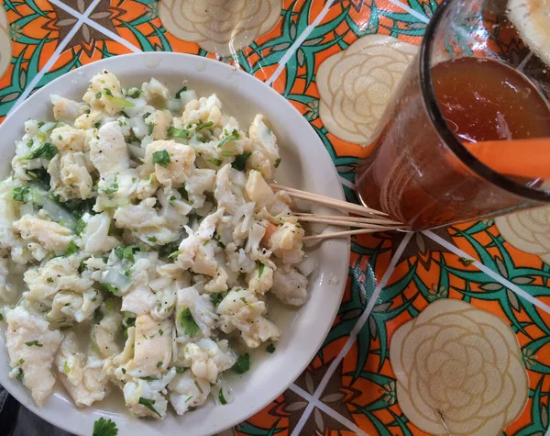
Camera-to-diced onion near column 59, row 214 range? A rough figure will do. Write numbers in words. forty-three centimetres
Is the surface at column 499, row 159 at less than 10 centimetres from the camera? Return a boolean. false
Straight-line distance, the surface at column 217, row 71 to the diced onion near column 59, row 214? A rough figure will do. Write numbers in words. thirteen centimetres
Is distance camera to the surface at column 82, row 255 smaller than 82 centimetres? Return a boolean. true
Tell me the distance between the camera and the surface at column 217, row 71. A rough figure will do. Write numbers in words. forty-five centimetres
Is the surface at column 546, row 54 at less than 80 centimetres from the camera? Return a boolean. true
